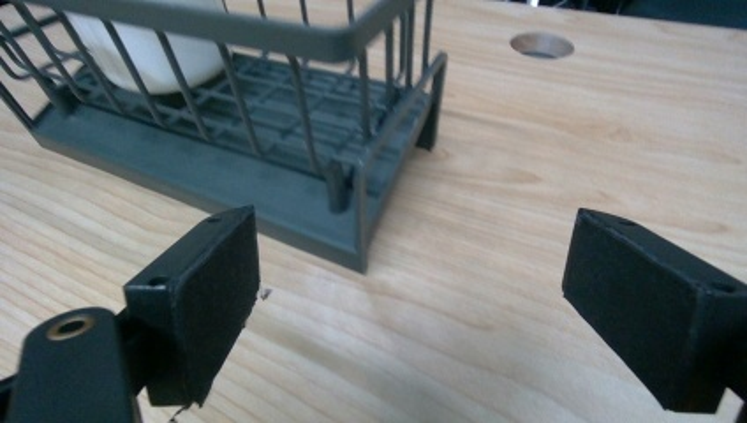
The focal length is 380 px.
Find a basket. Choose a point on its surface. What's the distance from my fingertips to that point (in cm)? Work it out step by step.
Where the fingertips would meet: at (403, 233), depth ≈ 11.2 cm
Basket: at (289, 136), depth ≈ 19.1 cm
Forward = object depth - fingertip depth = 19.1 - 11.2 = 7.9 cm
Right of the fingertips ≈ -5.0 cm
Down from the fingertips ≈ -4.4 cm
Total distance = sqrt(forward^2 + right^2 + down^2) = sqrt(7.9^2 + (-5.0)^2 + (-4.4)^2) = 10.3 cm
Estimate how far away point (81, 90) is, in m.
0.232
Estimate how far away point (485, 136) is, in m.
0.232
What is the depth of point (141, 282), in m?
0.061
